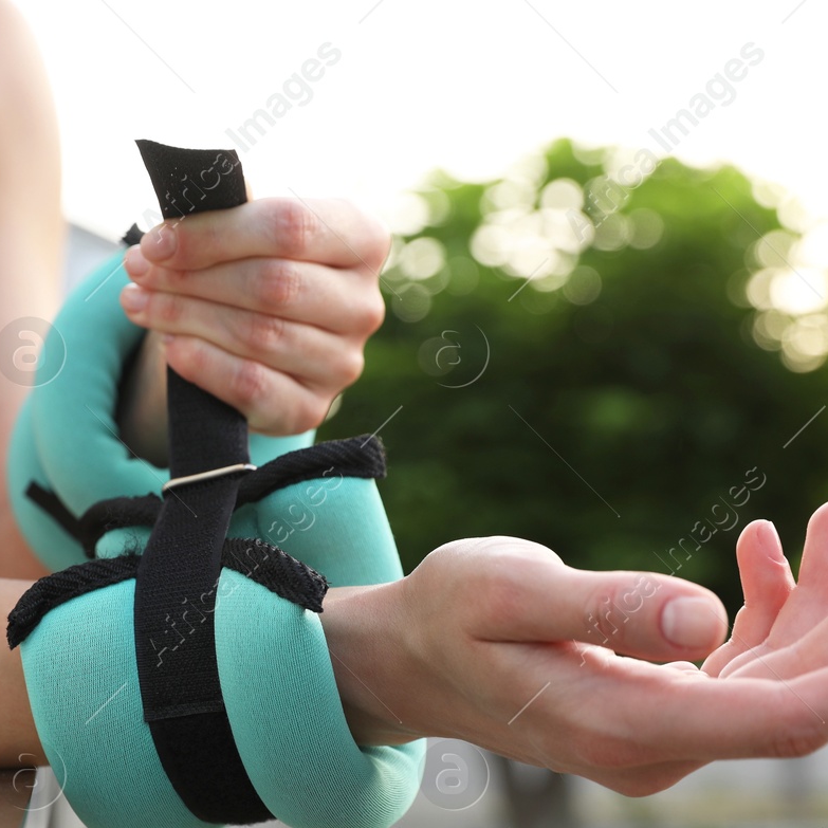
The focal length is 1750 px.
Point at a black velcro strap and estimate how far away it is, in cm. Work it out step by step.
Pixel: (191, 547)
Endpoints: (191, 151), (197, 815)
Apparent size = sqrt((197 - 191)^2 + (815 - 151)^2) = 664 px
Real size ≈ 19.0 cm
Depth = focal length * real size / apparent size = 1750 * 19.0 / 664 = 50.1 cm
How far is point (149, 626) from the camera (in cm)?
48.9
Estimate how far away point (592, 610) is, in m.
0.400
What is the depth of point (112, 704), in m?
0.486
